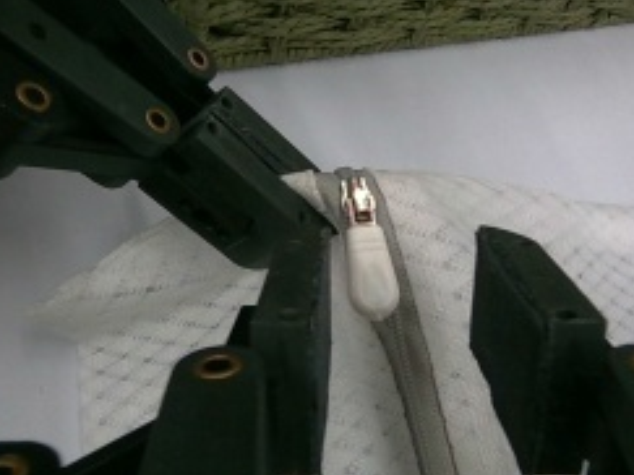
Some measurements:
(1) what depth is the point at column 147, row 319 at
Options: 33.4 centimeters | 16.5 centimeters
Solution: 16.5 centimeters
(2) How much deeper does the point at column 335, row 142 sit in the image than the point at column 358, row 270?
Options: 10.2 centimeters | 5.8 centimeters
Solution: 10.2 centimeters
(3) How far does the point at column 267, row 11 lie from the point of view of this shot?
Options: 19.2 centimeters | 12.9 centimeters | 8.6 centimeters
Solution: 19.2 centimeters
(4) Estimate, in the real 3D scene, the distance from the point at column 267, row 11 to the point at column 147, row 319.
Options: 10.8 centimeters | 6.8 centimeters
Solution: 10.8 centimeters
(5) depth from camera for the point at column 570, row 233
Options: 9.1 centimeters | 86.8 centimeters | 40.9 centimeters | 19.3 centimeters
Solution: 19.3 centimeters
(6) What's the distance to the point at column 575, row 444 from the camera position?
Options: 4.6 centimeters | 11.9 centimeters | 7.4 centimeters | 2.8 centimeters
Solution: 7.4 centimeters
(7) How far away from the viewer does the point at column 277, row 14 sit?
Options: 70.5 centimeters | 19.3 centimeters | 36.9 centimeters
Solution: 19.3 centimeters
